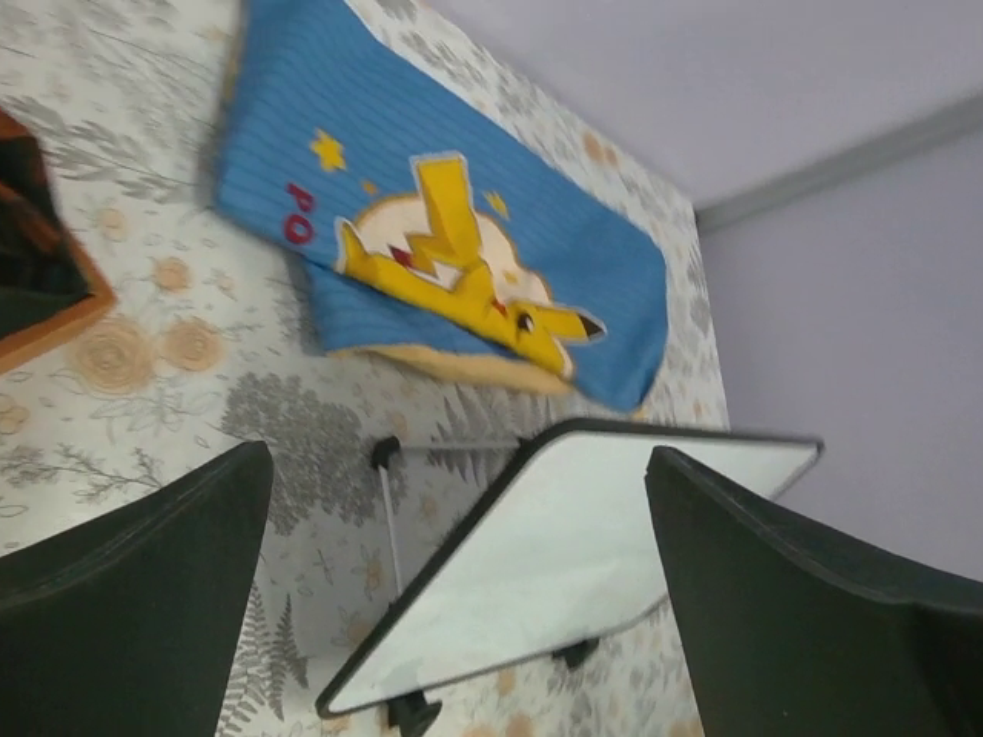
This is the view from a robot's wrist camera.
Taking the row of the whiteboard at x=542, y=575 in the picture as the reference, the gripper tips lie above it.
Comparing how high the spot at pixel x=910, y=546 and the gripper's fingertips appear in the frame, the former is lower.
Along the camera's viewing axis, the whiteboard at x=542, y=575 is 34 centimeters out.
